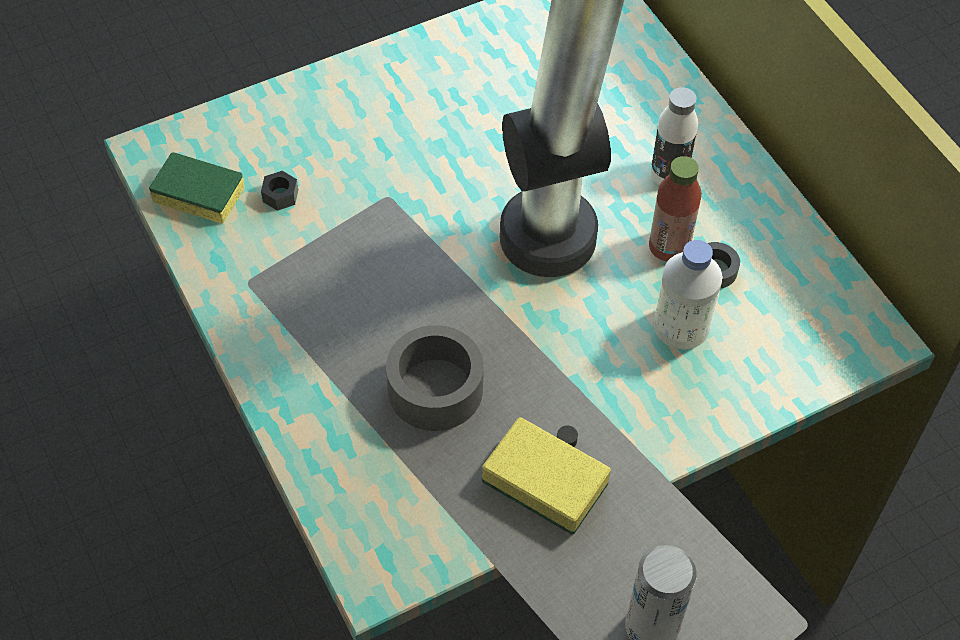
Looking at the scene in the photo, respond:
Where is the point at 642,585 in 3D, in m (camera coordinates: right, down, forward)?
(0.146, 0.239, 1.355)

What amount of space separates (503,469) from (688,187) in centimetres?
36.9

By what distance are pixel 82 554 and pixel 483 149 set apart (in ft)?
3.060

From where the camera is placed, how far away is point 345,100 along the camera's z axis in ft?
6.066

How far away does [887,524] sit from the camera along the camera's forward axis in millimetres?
2298

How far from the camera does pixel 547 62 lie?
1.425 metres

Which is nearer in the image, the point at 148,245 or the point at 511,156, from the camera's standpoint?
the point at 511,156

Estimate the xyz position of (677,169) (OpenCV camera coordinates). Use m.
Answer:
(0.212, -0.161, 1.612)

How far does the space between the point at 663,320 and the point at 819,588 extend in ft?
2.513

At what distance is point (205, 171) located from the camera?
1.749m

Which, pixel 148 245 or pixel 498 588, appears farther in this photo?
pixel 148 245

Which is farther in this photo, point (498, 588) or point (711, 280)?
point (498, 588)

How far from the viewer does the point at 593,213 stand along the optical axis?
1711mm

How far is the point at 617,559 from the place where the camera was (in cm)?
151.0

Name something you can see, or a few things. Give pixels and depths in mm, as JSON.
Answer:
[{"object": "bottle", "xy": [688, 297], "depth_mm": 1571}]

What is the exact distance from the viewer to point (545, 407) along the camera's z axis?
1.607 m

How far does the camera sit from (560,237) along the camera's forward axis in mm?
1678

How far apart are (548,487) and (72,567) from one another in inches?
39.85
